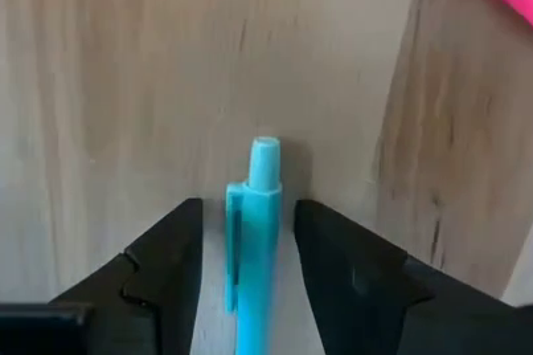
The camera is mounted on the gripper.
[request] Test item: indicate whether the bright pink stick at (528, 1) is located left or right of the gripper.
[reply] right
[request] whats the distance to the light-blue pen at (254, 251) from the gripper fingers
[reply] 9 millimeters
